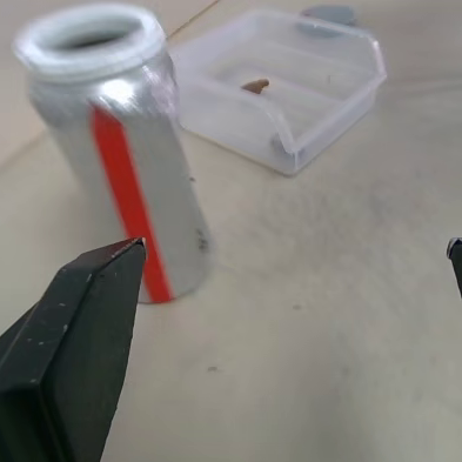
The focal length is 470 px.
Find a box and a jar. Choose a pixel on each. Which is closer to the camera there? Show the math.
Box: at (285, 81), depth ≈ 28.6 cm
Jar: at (120, 151), depth ≈ 14.4 cm
Depths: 14.4 < 28.6
Closer: jar
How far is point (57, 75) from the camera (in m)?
0.133
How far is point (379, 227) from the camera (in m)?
0.202
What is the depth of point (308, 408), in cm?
14.9
